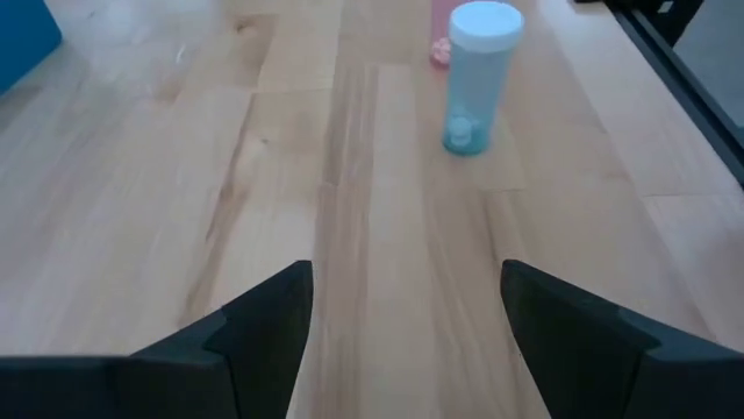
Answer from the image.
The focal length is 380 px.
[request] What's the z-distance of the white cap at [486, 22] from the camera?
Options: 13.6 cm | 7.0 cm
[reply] 13.6 cm
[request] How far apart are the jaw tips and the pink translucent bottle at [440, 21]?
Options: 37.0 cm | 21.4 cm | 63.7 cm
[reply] 21.4 cm
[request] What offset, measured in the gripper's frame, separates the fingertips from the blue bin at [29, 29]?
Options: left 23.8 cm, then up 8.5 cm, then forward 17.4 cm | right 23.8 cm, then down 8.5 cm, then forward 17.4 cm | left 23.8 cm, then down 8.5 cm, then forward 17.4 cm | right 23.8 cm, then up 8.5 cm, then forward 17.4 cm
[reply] left 23.8 cm, then up 8.5 cm, then forward 17.4 cm
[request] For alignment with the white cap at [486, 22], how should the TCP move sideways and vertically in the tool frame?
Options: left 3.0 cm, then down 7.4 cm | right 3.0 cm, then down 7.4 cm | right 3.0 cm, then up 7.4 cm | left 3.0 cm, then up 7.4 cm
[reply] right 3.0 cm, then up 7.4 cm
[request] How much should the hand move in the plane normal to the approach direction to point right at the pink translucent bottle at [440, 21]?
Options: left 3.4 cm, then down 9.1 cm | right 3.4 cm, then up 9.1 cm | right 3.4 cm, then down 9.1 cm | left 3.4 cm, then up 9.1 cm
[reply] right 3.4 cm, then up 9.1 cm
